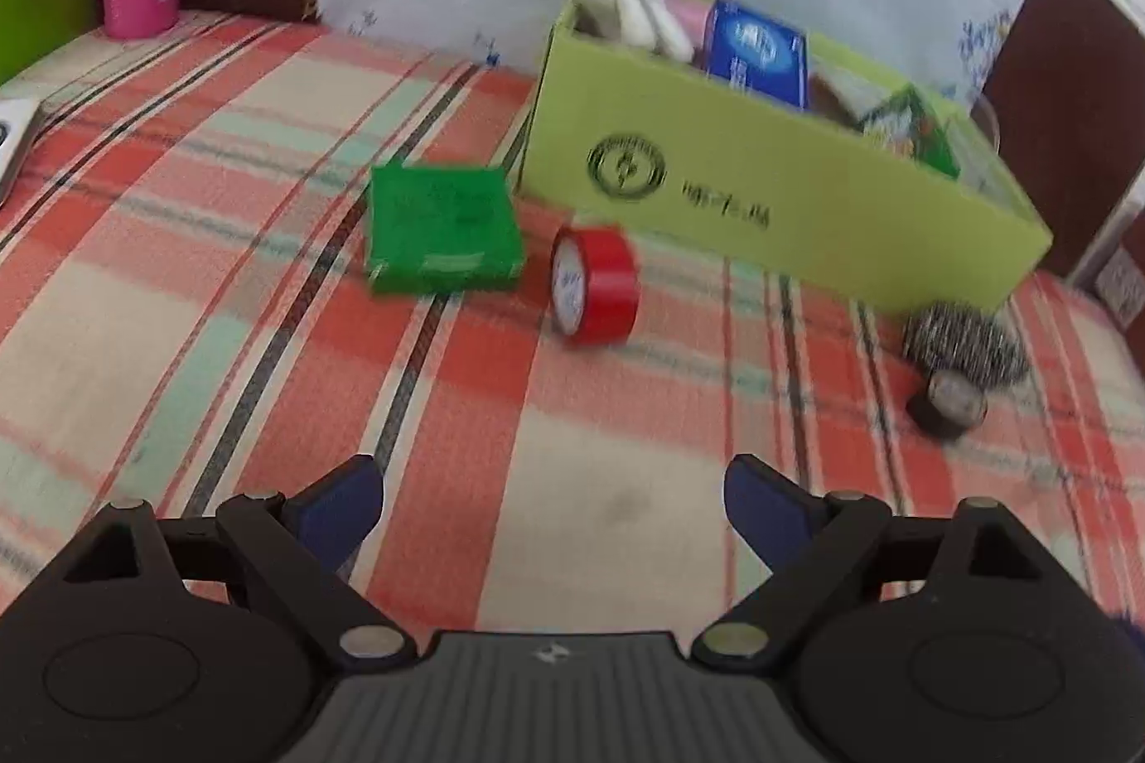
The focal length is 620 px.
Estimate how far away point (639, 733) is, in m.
0.05
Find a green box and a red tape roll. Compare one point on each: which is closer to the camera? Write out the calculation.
Green box: pixel (442, 224), depth ≈ 24.2 cm
Red tape roll: pixel (594, 277), depth ≈ 21.3 cm
Compare the depths: 21.3 < 24.2
Closer to the camera: red tape roll
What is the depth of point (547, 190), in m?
0.29
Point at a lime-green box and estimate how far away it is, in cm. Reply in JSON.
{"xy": [640, 142], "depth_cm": 26.3}
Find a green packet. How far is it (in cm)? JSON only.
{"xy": [902, 123], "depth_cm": 26.4}
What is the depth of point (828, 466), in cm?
22.9
